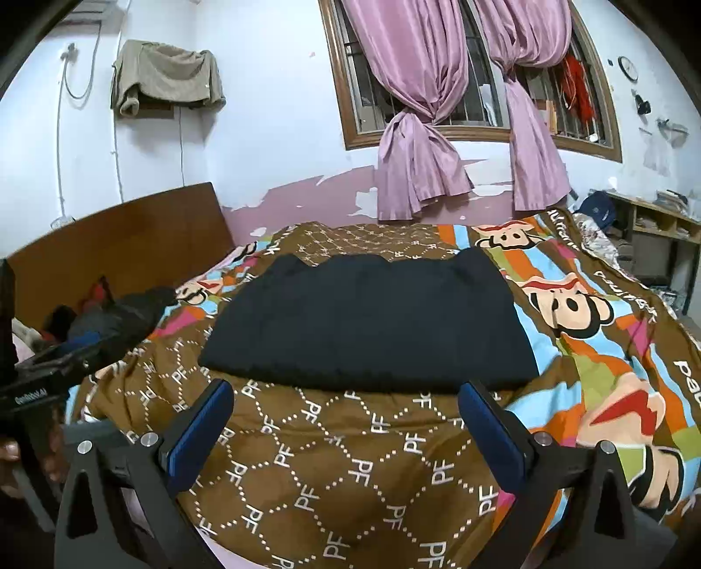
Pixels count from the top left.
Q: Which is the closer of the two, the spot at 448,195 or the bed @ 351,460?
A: That would be the bed @ 351,460.
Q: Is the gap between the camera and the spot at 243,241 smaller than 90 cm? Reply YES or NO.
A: NO
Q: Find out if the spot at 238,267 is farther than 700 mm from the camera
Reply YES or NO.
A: YES
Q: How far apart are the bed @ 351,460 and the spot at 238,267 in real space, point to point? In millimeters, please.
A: roughly 1006 mm
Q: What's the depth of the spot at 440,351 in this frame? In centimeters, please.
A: Its depth is about 34.3 cm.
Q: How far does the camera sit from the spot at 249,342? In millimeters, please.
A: Around 413 mm.
